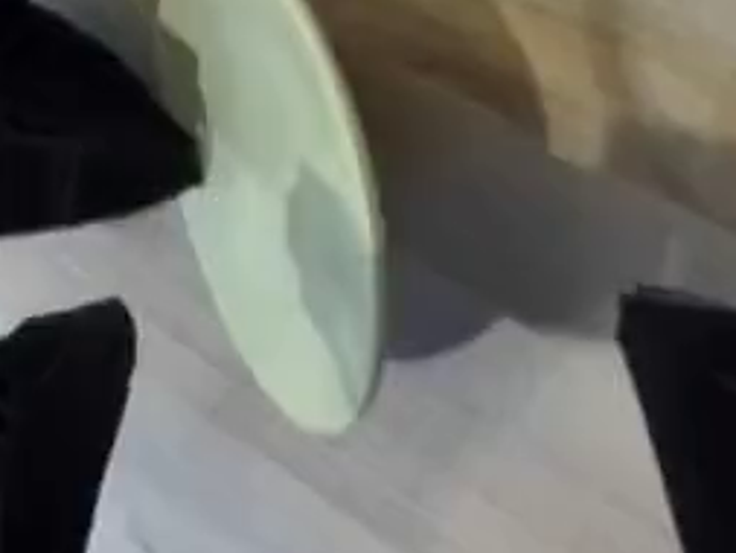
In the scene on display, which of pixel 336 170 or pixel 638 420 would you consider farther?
pixel 638 420

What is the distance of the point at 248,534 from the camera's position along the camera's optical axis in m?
0.343

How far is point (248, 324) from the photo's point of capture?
0.277 m

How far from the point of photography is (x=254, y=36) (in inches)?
8.82

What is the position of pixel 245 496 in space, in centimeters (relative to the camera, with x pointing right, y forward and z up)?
(-3.8, 33.5, -6.9)

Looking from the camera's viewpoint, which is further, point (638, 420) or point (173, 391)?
point (173, 391)

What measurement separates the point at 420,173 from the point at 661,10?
70 millimetres

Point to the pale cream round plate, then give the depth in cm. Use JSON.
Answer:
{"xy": [274, 173], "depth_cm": 24.3}

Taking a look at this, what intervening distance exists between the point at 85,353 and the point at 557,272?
112mm

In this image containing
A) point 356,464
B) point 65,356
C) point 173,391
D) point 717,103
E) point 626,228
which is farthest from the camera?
point 173,391

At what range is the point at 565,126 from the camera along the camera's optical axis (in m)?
0.225

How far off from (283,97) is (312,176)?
0.018 meters

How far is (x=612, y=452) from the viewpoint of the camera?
9.90 inches

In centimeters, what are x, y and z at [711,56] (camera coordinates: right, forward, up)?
(6.6, 20.3, 4.2)

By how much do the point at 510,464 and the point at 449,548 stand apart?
0.039m

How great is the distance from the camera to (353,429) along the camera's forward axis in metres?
0.297

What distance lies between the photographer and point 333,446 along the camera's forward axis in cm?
30.4

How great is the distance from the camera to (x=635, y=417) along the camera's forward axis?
0.244 metres
